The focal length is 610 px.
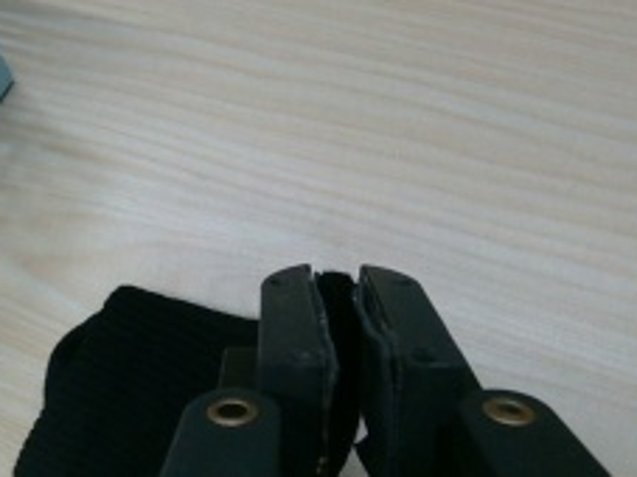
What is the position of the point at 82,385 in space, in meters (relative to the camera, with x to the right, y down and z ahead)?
(-0.078, 0.049, 0.194)

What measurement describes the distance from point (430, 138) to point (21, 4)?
210 millimetres

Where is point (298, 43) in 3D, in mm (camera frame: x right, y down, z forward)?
(-9, -86, 277)

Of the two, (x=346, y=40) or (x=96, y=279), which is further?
(x=346, y=40)

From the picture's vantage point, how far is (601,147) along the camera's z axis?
0.802 feet

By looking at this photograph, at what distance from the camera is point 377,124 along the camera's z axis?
10.00 inches

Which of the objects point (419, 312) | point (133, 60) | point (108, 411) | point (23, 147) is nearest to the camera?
point (419, 312)

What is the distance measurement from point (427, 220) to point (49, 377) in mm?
147

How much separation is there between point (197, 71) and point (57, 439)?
16.5 cm

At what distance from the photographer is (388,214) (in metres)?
0.234

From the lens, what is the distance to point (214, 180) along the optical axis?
9.60 inches

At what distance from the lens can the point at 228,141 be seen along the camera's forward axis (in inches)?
9.96

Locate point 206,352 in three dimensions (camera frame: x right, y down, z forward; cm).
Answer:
(-3.8, 3.8, 20.1)

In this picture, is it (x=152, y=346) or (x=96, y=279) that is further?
(x=96, y=279)

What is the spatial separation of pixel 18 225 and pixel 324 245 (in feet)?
0.402

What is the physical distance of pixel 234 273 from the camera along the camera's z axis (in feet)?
0.736

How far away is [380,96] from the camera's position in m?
0.261

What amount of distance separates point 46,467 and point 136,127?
0.464 feet

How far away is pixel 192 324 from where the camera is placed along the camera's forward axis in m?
0.208

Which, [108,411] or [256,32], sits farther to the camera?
[256,32]

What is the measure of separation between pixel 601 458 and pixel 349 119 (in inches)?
6.07

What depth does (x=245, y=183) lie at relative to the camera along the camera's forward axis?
0.243 meters

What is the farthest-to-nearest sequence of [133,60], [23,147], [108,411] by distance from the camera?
[133,60]
[23,147]
[108,411]
